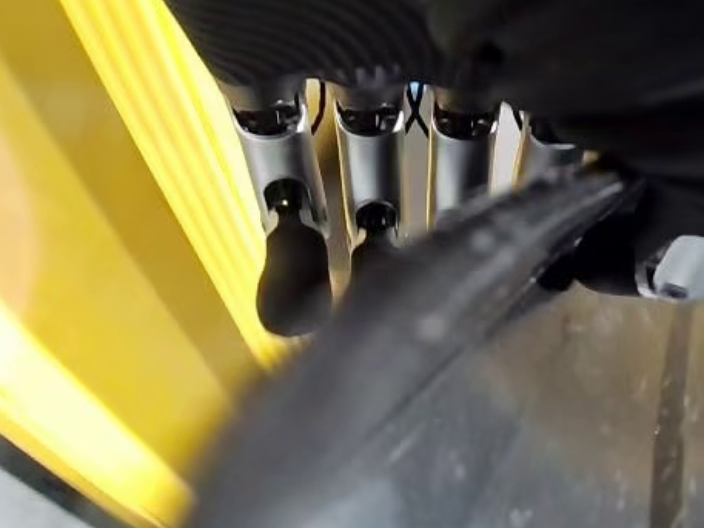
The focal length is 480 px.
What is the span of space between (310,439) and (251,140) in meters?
0.076

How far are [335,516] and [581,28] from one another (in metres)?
0.109

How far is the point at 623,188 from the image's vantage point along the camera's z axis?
0.209ft

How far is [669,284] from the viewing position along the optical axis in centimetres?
7.5

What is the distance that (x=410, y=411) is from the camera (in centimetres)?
12.2

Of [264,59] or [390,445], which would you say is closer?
[264,59]

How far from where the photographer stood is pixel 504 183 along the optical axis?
0.316 feet

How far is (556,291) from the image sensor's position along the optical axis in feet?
0.320

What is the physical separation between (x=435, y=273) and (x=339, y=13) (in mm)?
40

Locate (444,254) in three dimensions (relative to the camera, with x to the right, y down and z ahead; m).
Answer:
(0.016, -0.002, 0.081)

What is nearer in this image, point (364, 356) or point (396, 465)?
point (364, 356)

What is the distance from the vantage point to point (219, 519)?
0.081m

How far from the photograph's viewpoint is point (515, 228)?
0.073 m

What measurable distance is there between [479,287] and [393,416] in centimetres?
4.7

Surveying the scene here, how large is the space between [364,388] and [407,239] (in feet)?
0.118

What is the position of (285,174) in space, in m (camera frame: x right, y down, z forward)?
(-0.016, -0.022, 0.127)

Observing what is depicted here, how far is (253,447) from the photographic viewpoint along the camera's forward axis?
0.086 m

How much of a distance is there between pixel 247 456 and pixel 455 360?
0.059m

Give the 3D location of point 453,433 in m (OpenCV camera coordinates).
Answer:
(0.031, 0.053, 0.142)

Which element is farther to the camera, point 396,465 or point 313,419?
point 396,465

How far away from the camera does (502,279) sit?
0.258 ft
